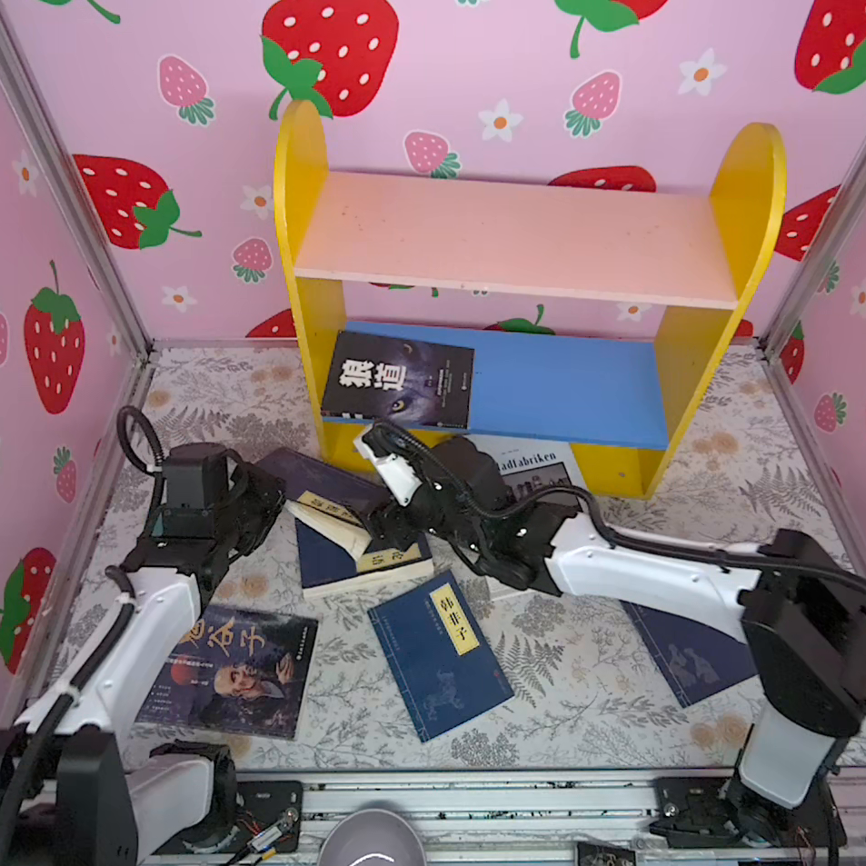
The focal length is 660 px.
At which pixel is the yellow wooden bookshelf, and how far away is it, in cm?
(335, 231), 79.3 cm
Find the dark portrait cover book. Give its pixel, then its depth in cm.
(244, 671), 84.9 cm
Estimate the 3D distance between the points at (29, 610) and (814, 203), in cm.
134.4
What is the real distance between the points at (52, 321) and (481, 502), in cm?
74.7
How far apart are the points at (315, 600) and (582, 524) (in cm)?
45.9
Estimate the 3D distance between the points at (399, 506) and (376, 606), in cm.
25.6
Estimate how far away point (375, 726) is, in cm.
82.0
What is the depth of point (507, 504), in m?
0.657
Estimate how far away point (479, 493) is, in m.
0.621
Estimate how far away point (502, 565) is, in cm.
63.8
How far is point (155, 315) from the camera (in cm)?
122.6
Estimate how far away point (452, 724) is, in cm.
81.4
